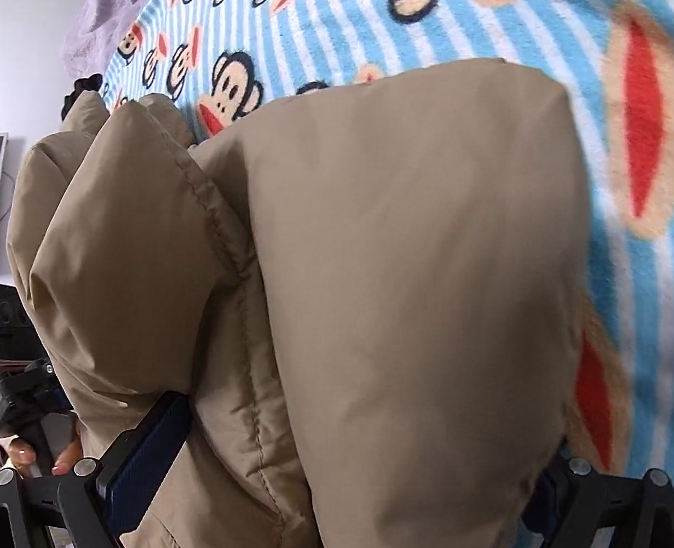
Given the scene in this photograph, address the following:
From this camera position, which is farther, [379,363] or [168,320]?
[168,320]

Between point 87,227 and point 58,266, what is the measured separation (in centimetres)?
1.3

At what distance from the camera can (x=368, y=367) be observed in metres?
0.061

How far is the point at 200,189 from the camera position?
91 millimetres

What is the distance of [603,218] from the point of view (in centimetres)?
7.8

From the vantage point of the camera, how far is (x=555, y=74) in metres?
0.083

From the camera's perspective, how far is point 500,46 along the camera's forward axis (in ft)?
0.309

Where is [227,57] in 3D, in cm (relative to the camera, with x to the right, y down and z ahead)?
(-7.5, -15.3, 19.2)

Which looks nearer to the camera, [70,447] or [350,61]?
[350,61]

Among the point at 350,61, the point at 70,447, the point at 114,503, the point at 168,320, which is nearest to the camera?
the point at 114,503

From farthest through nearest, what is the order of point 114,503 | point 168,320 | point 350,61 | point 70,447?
point 70,447, point 350,61, point 168,320, point 114,503

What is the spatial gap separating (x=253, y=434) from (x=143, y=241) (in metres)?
0.066

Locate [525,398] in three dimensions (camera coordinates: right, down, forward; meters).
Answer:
(0.037, 0.024, 0.056)

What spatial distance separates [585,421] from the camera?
81 mm

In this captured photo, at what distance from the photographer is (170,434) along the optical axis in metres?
0.092

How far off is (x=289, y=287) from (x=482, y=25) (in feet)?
0.410

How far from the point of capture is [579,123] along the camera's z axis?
0.080 meters

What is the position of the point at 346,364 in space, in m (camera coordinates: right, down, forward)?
(0.002, 0.018, 0.064)

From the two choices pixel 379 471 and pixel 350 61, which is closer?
pixel 379 471

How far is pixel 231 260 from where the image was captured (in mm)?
101

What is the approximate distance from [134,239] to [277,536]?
0.356 ft

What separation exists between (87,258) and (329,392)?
0.069m

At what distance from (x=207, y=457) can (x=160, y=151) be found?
10.2cm
